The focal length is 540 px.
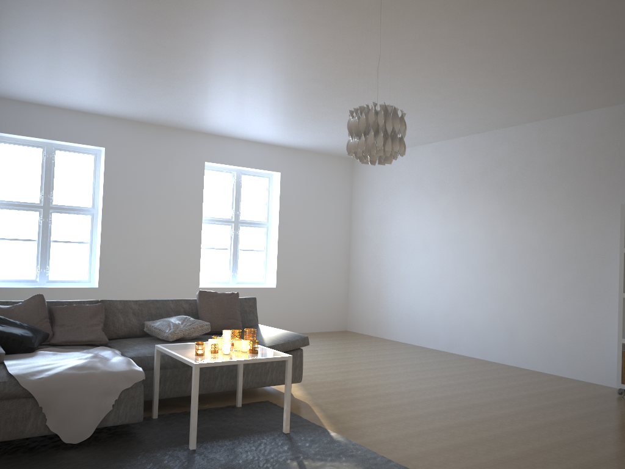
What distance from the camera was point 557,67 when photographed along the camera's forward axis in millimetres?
4440

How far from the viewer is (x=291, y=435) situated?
11.4 feet

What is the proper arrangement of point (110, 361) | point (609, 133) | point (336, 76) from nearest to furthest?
point (110, 361) < point (336, 76) < point (609, 133)

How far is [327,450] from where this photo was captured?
3.23 m

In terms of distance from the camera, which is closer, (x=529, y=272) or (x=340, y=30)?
(x=340, y=30)

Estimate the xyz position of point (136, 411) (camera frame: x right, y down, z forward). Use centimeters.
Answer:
(-108, 103, 332)

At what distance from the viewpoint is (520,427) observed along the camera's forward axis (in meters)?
3.86

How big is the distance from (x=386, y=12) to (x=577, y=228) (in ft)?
11.1

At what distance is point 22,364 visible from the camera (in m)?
3.18

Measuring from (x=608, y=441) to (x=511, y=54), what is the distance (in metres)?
2.88

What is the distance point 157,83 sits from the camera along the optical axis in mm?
5288

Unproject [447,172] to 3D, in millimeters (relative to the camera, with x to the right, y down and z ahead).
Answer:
(1791, -934, 7170)

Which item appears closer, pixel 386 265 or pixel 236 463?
pixel 236 463

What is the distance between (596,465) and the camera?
316 centimetres

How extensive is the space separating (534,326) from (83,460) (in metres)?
4.84

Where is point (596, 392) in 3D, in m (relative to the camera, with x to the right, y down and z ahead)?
(2.65, 1.39, 5.05)

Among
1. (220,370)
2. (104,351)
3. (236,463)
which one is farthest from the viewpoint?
(220,370)

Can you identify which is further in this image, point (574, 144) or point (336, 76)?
point (574, 144)

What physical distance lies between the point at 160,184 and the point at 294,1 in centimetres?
409

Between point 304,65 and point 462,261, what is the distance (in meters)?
3.48

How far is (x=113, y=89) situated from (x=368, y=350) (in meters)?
4.24

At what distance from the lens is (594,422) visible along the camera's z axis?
406 centimetres

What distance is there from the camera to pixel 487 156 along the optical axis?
21.8 ft
